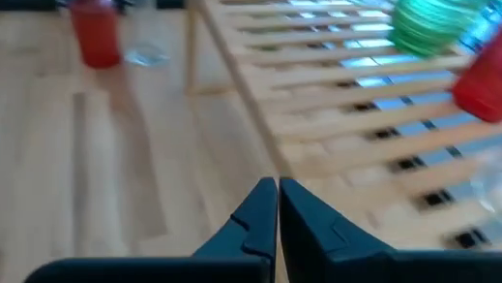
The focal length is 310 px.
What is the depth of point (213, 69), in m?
0.507
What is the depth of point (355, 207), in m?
0.175
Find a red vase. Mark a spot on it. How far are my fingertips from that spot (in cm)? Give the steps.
Where the fingertips would meet: at (279, 190), depth ≈ 10.9 cm
Red vase: at (91, 7), depth ≈ 41.3 cm
Forward = object depth - fingertip depth = 41.3 - 10.9 = 30.4 cm
Right of the fingertips ≈ -21.9 cm
Down from the fingertips ≈ -19.1 cm
Total distance = sqrt(forward^2 + right^2 + down^2) = sqrt(30.4^2 + (-21.9)^2 + (-19.1)^2) = 42.1 cm
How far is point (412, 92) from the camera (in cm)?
25.8
